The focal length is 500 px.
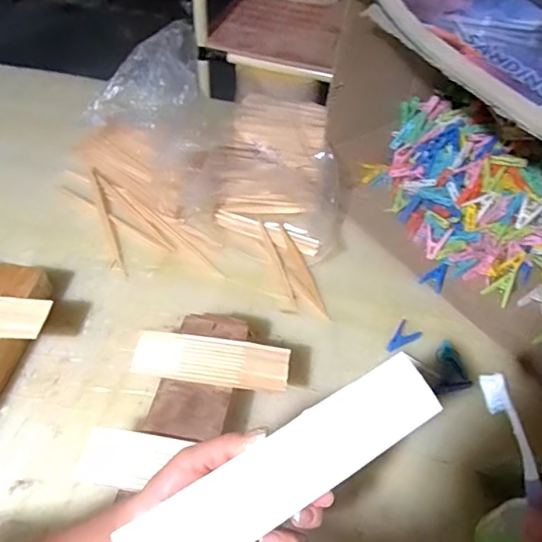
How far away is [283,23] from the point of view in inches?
47.04

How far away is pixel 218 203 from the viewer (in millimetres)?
824

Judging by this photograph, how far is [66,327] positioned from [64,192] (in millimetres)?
267

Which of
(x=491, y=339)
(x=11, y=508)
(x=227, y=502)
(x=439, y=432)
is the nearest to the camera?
(x=227, y=502)

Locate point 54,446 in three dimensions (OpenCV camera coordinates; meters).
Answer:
(-0.246, 0.200, 0.572)

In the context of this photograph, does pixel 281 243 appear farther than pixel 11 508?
Yes

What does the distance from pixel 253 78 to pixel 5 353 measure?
81.3 centimetres

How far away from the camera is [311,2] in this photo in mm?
1283

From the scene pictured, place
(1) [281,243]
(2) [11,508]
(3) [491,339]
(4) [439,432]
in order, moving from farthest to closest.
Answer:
(1) [281,243] → (3) [491,339] → (4) [439,432] → (2) [11,508]

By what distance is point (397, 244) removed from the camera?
79.3 cm

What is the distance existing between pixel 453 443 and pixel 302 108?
1.879 ft

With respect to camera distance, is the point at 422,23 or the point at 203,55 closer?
the point at 422,23

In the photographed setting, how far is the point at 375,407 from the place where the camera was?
37.1 cm

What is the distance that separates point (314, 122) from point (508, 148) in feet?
1.051

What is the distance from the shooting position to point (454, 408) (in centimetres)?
61.3

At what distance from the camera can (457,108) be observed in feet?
2.825

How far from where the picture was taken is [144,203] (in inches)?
32.58

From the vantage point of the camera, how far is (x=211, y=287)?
72.4 centimetres

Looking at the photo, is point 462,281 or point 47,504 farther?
point 462,281

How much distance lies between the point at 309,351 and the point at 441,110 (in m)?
0.491

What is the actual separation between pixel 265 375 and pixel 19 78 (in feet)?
2.763

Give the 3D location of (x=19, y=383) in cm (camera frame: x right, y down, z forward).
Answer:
(-31.0, 13.9, 61.9)

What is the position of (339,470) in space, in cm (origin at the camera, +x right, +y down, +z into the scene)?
(4.8, 13.9, 35.0)
